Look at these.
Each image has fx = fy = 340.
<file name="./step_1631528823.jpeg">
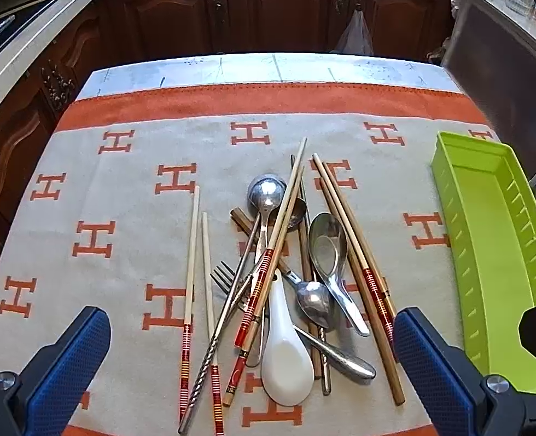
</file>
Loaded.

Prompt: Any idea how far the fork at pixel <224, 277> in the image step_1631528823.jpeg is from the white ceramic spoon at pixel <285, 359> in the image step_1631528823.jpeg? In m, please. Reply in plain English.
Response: Straight-line distance, the fork at pixel <224, 277> in the image step_1631528823.jpeg to the white ceramic spoon at pixel <285, 359> in the image step_1631528823.jpeg: 0.094 metres.

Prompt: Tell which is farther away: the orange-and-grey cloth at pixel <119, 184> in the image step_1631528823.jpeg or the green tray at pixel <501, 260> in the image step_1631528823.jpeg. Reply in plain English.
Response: From the camera's viewpoint, the farther of the orange-and-grey cloth at pixel <119, 184> in the image step_1631528823.jpeg and the green tray at pixel <501, 260> in the image step_1631528823.jpeg is the orange-and-grey cloth.

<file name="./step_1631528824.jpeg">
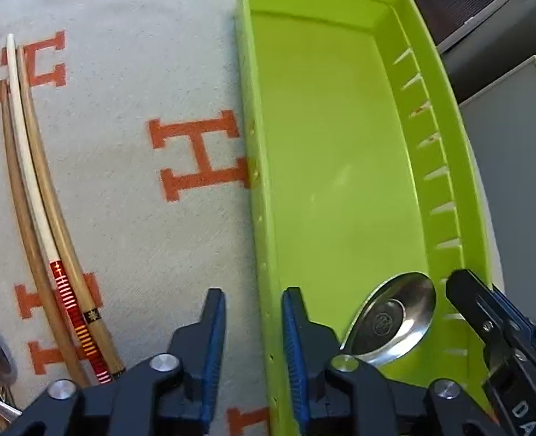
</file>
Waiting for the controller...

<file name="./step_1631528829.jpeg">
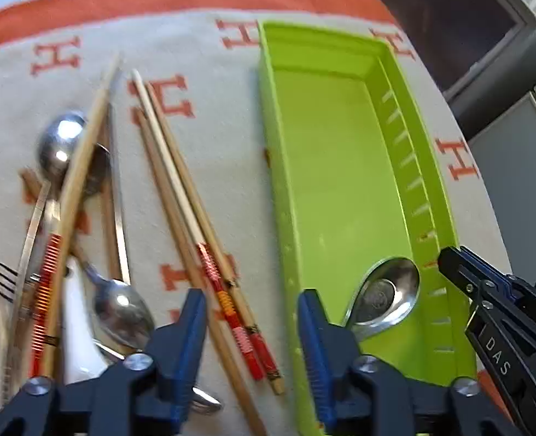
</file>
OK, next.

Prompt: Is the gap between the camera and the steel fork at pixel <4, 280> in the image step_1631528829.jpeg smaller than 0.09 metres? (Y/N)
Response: N

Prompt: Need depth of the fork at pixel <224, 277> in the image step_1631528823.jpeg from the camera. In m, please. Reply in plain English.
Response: The image puts the fork at pixel <224, 277> in the image step_1631528823.jpeg at a depth of 0.294 metres.

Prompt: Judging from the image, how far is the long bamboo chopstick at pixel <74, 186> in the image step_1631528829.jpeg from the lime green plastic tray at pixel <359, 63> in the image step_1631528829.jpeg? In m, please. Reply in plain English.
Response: A string stretched from the long bamboo chopstick at pixel <74, 186> in the image step_1631528829.jpeg to the lime green plastic tray at pixel <359, 63> in the image step_1631528829.jpeg would measure 0.253 metres.

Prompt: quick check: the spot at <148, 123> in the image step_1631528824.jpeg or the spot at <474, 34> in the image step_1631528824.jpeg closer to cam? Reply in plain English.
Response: Out of the spot at <148, 123> in the image step_1631528824.jpeg and the spot at <474, 34> in the image step_1631528824.jpeg, closest to the camera is the spot at <148, 123> in the image step_1631528824.jpeg.

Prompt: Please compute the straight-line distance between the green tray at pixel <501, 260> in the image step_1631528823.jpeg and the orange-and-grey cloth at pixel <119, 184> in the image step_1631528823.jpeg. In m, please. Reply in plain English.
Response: The distance from the green tray at pixel <501, 260> in the image step_1631528823.jpeg to the orange-and-grey cloth at pixel <119, 184> in the image step_1631528823.jpeg is 0.437 metres.

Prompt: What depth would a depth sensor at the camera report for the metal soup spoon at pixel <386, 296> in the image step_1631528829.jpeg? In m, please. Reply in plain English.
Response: From the lens, the metal soup spoon at pixel <386, 296> in the image step_1631528829.jpeg is about 0.204 metres away.

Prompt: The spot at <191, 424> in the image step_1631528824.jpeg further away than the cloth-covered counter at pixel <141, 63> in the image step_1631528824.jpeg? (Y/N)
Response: N

